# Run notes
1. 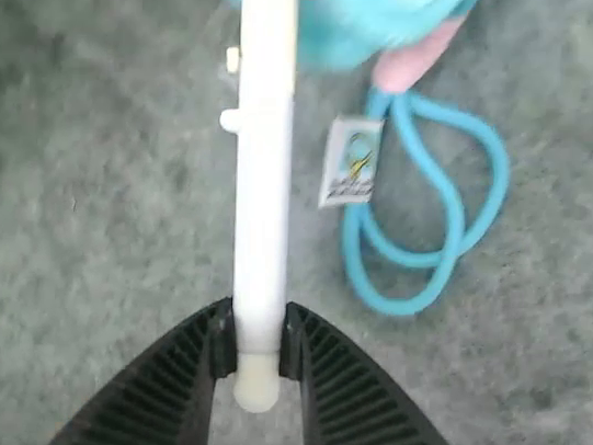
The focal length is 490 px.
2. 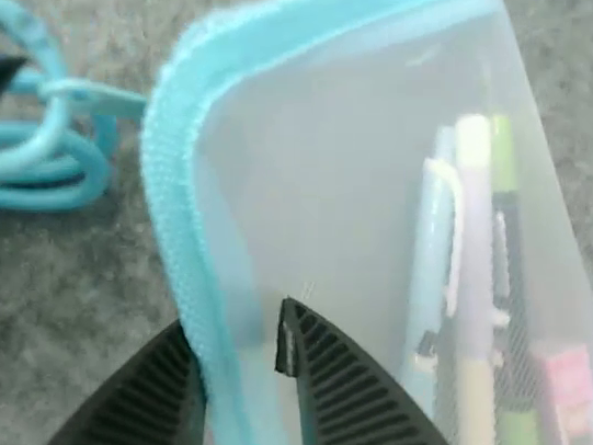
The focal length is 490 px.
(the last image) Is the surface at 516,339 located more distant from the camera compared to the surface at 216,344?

yep

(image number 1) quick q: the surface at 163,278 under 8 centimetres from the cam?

nope

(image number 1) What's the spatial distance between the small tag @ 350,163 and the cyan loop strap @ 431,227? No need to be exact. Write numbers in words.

five centimetres

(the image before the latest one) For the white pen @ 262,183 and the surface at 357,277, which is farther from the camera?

the surface at 357,277

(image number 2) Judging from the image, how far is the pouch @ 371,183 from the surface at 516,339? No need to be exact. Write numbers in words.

nine centimetres

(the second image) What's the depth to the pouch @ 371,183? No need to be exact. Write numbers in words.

eighteen centimetres

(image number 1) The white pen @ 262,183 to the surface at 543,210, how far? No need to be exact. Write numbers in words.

fourteen centimetres

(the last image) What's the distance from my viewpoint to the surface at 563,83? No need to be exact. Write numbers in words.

twenty centimetres

